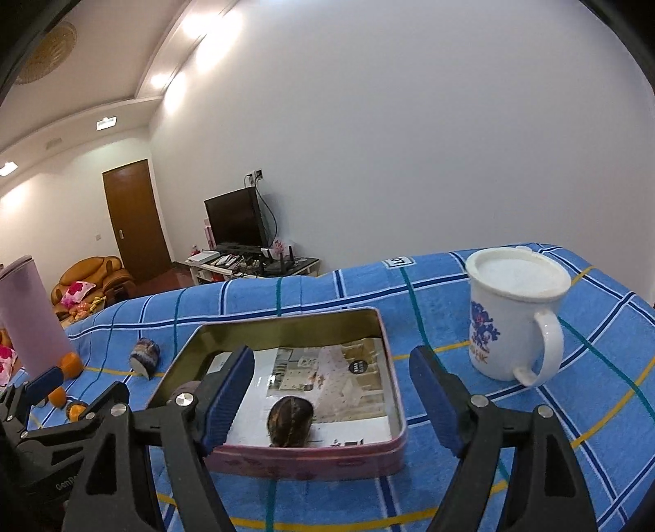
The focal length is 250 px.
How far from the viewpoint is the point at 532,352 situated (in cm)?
14.7

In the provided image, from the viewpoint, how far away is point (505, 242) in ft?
2.891

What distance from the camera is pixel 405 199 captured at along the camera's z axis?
1.115 meters

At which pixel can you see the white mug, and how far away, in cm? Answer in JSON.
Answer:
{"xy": [512, 319], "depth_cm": 14.6}

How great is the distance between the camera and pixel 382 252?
131.6 cm

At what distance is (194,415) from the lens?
0.065 meters

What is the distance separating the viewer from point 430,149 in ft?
3.060

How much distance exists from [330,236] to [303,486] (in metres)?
1.425

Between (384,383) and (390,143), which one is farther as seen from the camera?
(390,143)

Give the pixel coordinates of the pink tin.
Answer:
(393, 393)

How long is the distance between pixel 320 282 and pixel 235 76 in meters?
2.121

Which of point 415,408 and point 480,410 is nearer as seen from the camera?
point 480,410

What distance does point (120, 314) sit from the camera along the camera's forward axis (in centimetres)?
31.5

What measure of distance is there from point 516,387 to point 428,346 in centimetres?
10.5

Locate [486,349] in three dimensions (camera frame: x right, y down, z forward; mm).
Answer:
(132, 57, 176)

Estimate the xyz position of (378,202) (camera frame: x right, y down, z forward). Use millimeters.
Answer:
(249, -401, 1211)

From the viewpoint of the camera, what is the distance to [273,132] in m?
1.426

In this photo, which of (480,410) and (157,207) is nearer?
(480,410)

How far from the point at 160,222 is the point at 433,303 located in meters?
4.702
